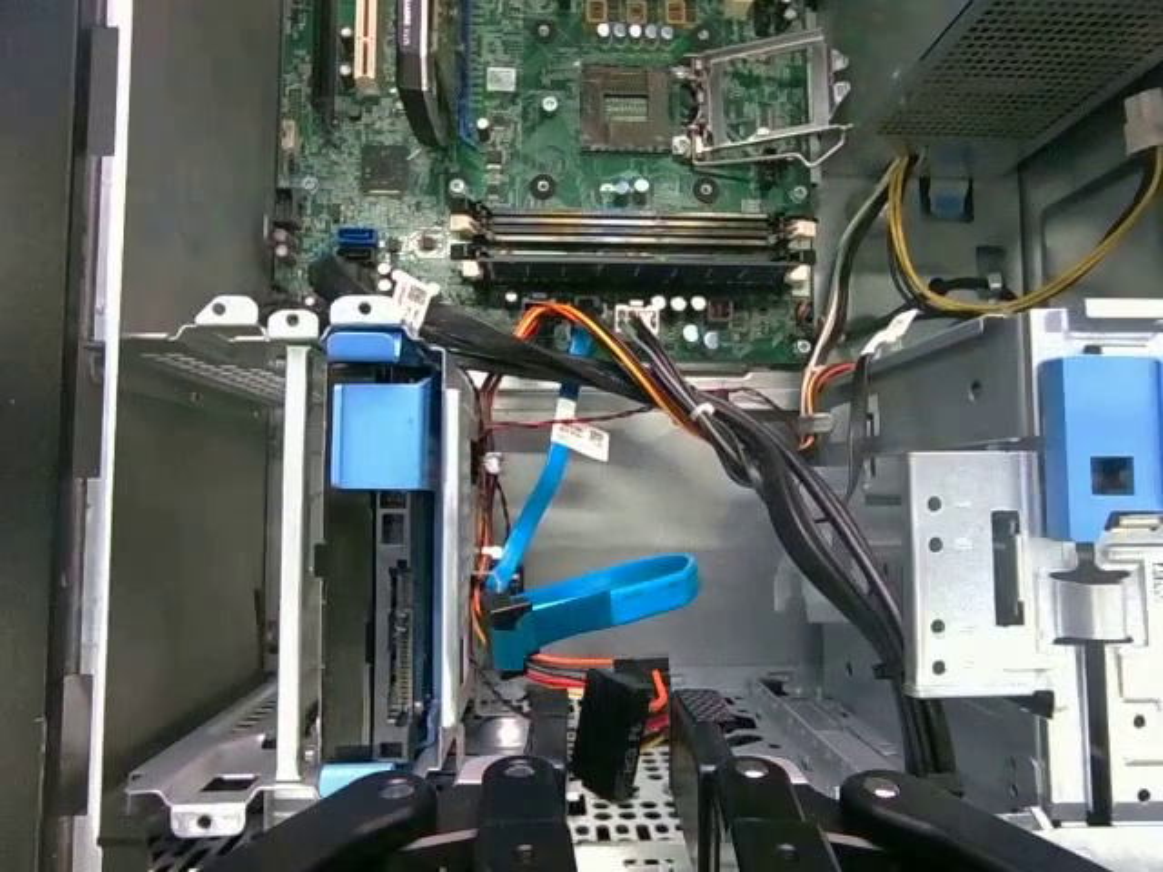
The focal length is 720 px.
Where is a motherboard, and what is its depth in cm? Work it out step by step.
Position in the image: (495, 149)
Edge pixels: (278, 182), (811, 182)
Apparent size = 811 − 278 = 533 px
Real size ≈ 24.3 cm
Distance = focal length × real size / apparent size = 720 × 24.3 / 533 = 32.8 cm
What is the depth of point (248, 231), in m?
0.281
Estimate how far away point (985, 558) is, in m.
0.178
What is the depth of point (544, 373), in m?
0.272
